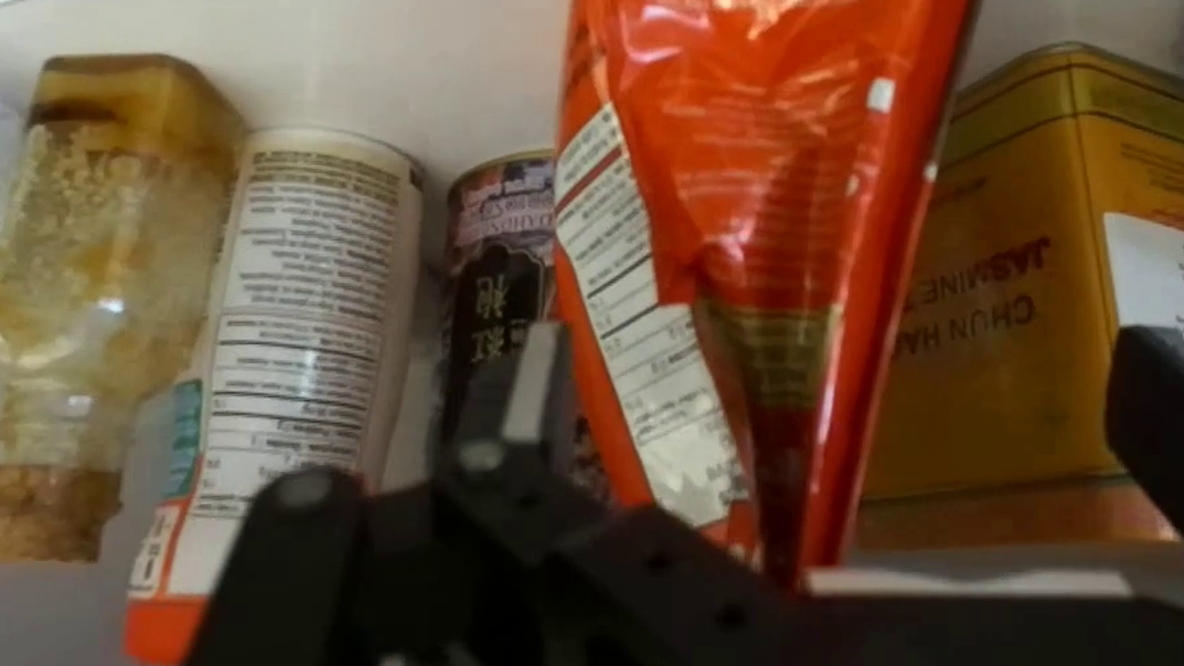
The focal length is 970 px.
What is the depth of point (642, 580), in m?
0.09
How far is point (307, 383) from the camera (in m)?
0.25
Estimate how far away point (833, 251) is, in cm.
14.8
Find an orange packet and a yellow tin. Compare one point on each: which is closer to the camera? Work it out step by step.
Orange packet: at (776, 67), depth ≈ 15.4 cm
Yellow tin: at (1037, 344), depth ≈ 20.8 cm
Compare the depths: 15.4 < 20.8
Answer: orange packet
